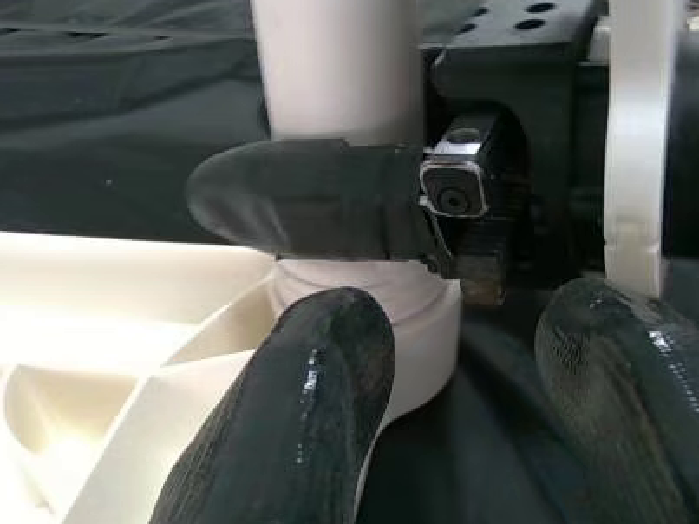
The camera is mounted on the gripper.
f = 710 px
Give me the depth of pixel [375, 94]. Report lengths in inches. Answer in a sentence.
In camera coordinates, pixel [375, 94] has a depth of 5.9 inches.
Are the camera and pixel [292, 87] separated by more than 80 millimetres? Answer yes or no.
Yes.
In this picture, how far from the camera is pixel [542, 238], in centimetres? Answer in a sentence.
The z-distance from the camera to pixel [542, 238] is 13.6 centimetres.
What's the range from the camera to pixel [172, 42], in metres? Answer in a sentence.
The z-distance from the camera to pixel [172, 42] is 0.478 metres.
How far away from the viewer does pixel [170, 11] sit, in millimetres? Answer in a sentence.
The range from the camera to pixel [170, 11] is 539 millimetres.
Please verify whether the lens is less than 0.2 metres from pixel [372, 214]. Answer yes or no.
Yes.
